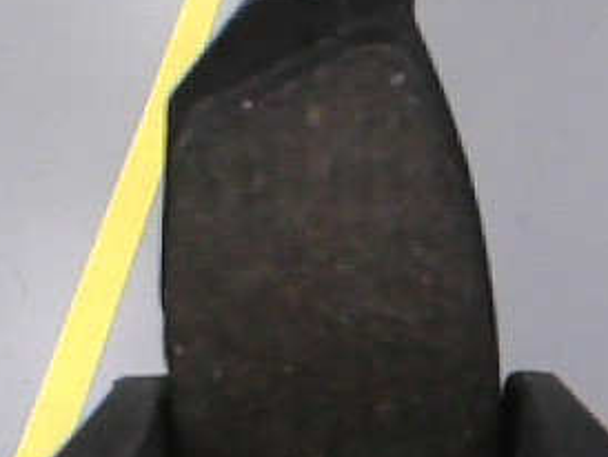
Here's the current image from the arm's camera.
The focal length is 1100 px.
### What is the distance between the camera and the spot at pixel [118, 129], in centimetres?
146.5 centimetres

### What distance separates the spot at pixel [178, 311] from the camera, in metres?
0.126 metres

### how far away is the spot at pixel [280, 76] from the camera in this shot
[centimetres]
13.4 centimetres

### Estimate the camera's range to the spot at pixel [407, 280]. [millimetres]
127 millimetres

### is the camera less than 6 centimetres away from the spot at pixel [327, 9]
nope

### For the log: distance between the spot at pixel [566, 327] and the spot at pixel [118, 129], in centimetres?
63.7 centimetres

